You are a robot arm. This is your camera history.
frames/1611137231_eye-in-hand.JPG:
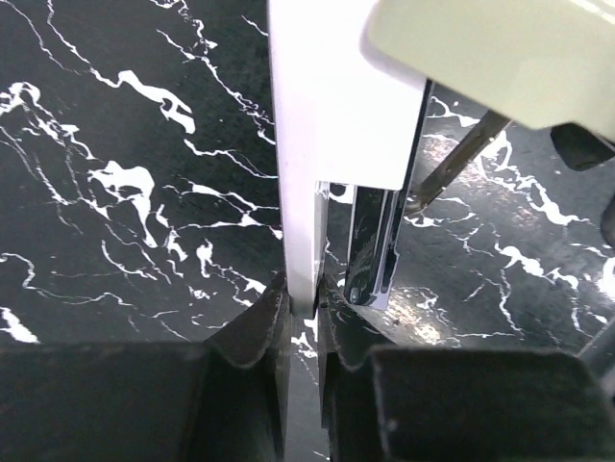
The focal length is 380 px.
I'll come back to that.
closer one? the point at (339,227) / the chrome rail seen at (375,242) The chrome rail seen at (375,242)
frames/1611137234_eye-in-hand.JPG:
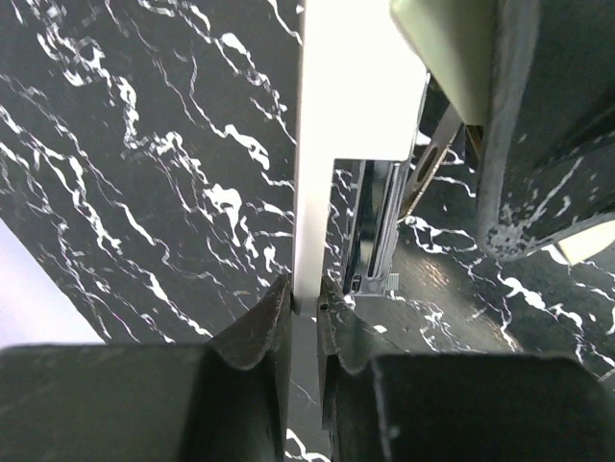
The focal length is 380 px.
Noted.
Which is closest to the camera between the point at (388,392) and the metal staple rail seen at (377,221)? The point at (388,392)
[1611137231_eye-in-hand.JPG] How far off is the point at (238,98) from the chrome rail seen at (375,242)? About 14.4 cm
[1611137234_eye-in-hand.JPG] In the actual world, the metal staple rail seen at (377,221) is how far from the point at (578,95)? About 5.7 cm
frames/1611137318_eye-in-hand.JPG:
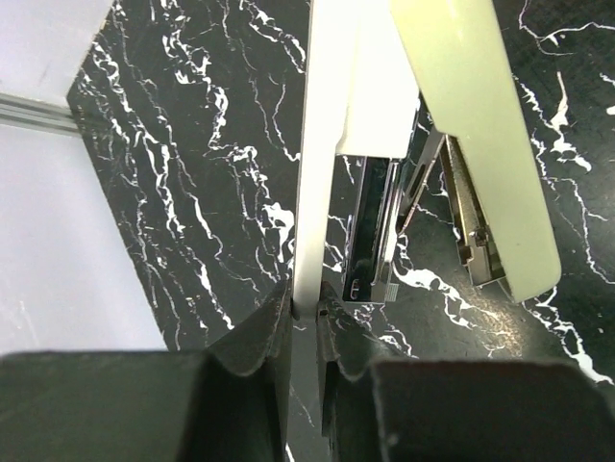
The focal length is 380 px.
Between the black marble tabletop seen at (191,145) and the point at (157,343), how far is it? About 24.9 cm
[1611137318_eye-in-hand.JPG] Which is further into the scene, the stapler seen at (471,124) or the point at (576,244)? The point at (576,244)
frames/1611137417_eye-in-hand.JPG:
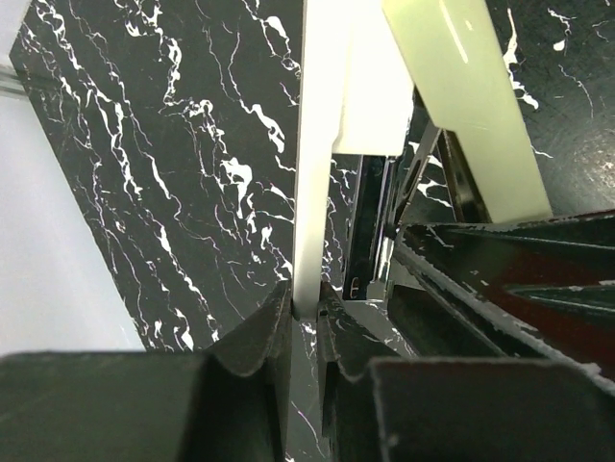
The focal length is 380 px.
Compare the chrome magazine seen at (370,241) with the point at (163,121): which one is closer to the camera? The chrome magazine seen at (370,241)
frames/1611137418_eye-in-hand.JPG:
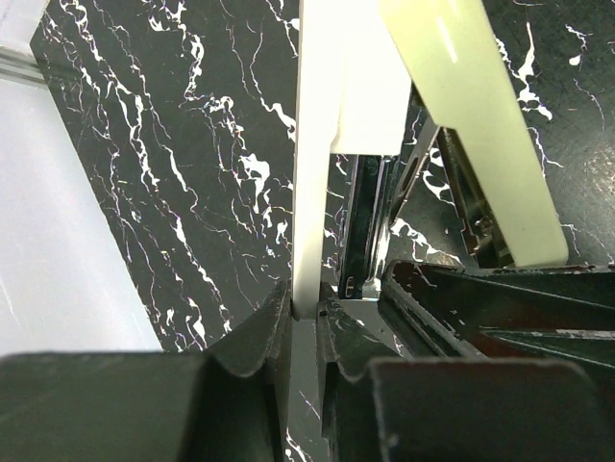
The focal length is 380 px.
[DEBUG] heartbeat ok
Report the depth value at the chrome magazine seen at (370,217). About 11.1 cm
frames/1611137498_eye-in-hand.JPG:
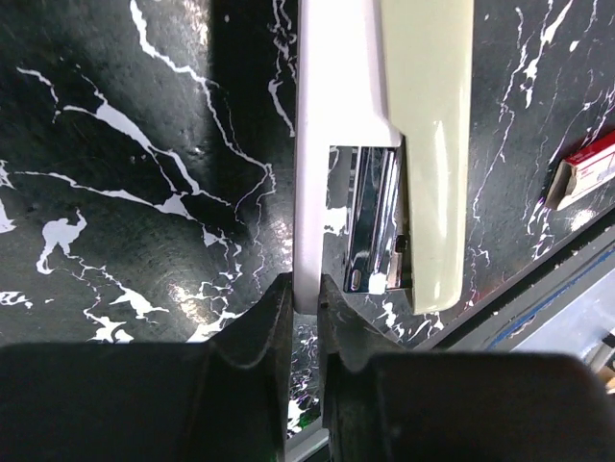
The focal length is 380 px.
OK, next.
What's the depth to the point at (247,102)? About 12.1 cm
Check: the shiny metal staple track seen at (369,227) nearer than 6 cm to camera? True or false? False
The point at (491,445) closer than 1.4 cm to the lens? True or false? False
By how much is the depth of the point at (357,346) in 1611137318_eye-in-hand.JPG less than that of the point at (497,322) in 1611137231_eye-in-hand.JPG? 15.5 cm
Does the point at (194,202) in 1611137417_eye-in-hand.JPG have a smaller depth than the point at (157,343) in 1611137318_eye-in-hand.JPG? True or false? True
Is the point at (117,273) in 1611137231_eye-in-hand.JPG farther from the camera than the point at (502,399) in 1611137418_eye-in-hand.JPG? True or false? True
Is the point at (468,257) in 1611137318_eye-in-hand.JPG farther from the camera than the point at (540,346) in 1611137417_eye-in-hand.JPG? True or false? True
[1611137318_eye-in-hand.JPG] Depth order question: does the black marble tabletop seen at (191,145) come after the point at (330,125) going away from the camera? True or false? True
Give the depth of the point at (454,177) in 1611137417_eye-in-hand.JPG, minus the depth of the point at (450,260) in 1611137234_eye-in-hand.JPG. -16.3 cm
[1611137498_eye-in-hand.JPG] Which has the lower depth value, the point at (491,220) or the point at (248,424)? The point at (248,424)
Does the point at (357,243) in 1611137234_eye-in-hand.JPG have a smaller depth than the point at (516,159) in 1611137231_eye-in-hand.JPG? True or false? True
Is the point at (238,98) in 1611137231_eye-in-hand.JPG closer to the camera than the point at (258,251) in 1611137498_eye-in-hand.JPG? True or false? False
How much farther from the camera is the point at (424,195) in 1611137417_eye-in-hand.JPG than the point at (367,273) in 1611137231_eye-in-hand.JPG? 14.9 cm
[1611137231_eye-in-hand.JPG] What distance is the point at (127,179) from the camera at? About 22.4 cm
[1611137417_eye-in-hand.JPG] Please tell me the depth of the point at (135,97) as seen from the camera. About 41.3 cm
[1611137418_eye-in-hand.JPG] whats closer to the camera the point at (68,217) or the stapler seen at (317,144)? The stapler seen at (317,144)
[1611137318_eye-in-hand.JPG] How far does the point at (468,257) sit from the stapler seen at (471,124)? About 4.8 cm
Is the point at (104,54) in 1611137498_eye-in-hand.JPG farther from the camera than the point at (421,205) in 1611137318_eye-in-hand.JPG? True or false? False
